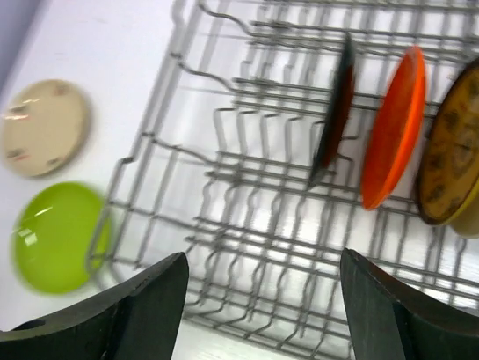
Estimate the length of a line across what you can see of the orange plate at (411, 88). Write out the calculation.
True span ≈ 13.0 cm
Opposite edges: (369, 209), (421, 53)
Span in the image = √((421 - 369)² + (209 - 53)²) = 164 px
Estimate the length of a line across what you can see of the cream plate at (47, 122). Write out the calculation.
True span ≈ 15.6 cm
Opposite edges: (7, 163), (79, 90)
Span in the image = √((79 - 7)² + (163 - 90)²) = 103 px
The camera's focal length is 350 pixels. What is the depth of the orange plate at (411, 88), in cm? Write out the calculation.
Distance from the camera = focal length · true span / span in the image = 350 · 13.0 / 164 = 27.7 cm
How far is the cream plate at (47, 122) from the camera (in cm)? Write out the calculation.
Distance from the camera = focal length · true span / span in the image = 350 · 15.6 / 103 = 53.0 cm
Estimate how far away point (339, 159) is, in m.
0.399
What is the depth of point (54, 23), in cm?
56.5
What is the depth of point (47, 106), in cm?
52.2
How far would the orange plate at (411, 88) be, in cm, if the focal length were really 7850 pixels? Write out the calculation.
Distance from the camera = focal length · true span / span in the image = 7850 · 13.0 / 164 = 622.3 cm
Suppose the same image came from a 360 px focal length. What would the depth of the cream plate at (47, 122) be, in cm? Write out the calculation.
Distance from the camera = focal length · true span / span in the image = 360 · 15.6 / 103 = 54.5 cm
